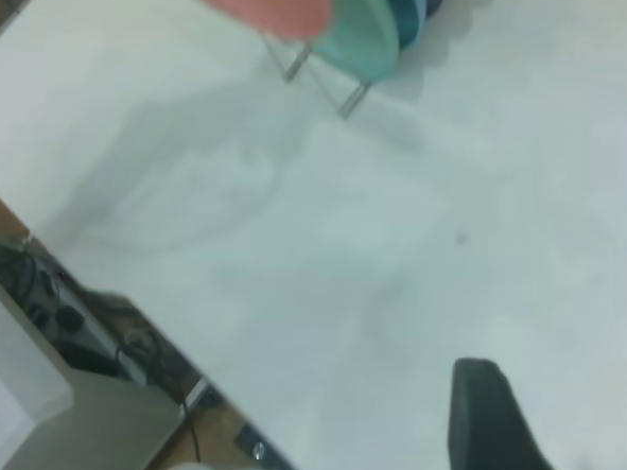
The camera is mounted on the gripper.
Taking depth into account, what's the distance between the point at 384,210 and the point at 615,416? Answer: Around 0.246 metres, point to point.
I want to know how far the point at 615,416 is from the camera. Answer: The camera is 0.460 metres from the point at 615,416.
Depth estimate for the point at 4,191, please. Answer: Somewhere near 0.779 metres.
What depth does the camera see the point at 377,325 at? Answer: About 0.549 metres.
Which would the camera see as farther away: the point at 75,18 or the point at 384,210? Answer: The point at 75,18, it's more distant.
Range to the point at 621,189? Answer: The depth is 0.516 metres.
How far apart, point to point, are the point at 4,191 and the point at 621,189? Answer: 0.666 metres
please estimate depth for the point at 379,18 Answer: Approximately 0.539 metres.
